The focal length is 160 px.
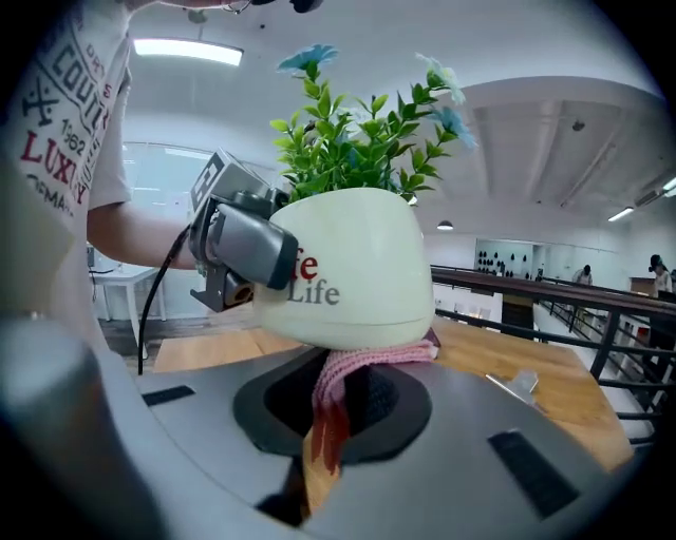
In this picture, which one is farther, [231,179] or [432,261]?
[432,261]

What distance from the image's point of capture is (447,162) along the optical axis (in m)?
3.016

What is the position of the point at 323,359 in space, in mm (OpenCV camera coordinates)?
(-9, 57, 90)

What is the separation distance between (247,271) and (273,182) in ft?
8.712

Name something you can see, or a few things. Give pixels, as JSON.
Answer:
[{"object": "pot", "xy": [349, 265]}, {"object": "cloth", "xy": [337, 370]}]

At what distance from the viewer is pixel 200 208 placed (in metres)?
0.108

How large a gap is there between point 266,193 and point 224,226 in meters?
0.089

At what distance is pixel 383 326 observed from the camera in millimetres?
79

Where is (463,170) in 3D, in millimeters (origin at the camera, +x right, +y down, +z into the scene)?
(3130, -2418, 3074)

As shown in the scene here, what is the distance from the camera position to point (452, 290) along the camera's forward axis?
4692 millimetres

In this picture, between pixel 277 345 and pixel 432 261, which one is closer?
pixel 277 345

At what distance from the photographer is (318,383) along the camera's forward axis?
8.3 centimetres

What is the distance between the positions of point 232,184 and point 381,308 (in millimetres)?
153

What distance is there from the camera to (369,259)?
0.084m

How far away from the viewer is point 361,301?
7.9 cm

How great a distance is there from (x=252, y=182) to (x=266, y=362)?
6.04 inches

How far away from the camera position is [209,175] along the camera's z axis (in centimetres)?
11.0

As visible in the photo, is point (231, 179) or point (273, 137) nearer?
point (231, 179)
